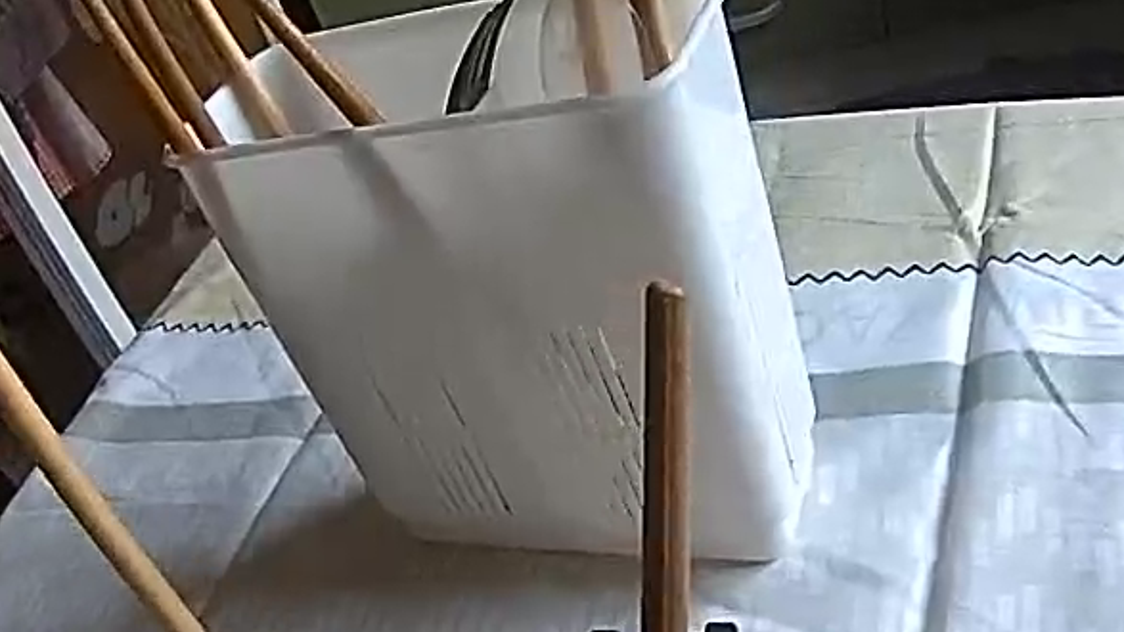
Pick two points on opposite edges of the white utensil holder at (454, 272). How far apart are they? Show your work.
Real size ≈ 15.9 cm
Opposite edges: (439, 10), (553, 548)
Size in the image = √((553 - 439)² + (548 - 10)²) = 550 px
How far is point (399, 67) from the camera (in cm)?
31.1
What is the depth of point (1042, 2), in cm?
180.4
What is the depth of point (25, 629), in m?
0.40
